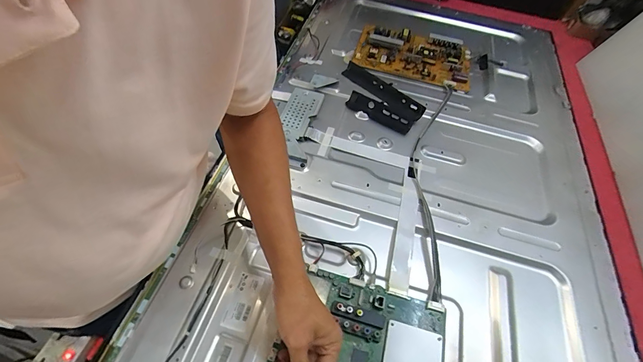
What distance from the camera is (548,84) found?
2.580ft

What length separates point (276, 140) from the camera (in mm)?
396

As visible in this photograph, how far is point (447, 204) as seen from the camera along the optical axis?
1.834 ft

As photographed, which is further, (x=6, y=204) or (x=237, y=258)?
(x=237, y=258)

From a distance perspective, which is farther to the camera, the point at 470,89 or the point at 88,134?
the point at 470,89

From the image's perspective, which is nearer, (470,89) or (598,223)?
(598,223)

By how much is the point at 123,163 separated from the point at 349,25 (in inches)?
31.58

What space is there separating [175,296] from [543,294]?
0.55 m

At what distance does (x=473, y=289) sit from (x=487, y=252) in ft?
0.24

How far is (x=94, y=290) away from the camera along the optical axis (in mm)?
320

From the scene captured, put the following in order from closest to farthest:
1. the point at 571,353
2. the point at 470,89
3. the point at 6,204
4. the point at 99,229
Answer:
the point at 6,204 < the point at 99,229 < the point at 571,353 < the point at 470,89

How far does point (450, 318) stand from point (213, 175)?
17.45 inches

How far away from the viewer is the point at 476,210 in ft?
1.85

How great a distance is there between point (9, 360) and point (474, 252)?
832 millimetres

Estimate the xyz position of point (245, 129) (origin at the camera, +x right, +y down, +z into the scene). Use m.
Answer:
(-0.092, -0.063, 0.385)

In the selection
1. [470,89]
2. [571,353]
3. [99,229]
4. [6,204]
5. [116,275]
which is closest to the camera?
[6,204]

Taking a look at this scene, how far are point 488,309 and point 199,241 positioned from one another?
1.463 ft

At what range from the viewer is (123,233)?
0.956ft

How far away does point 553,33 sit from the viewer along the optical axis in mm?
903

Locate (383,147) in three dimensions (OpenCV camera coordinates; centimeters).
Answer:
(12.4, -6.6, 63.4)

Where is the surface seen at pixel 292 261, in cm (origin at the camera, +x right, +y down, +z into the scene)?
(-3.4, 9.2, 36.0)

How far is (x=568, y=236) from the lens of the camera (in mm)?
548

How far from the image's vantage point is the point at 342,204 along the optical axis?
546 millimetres
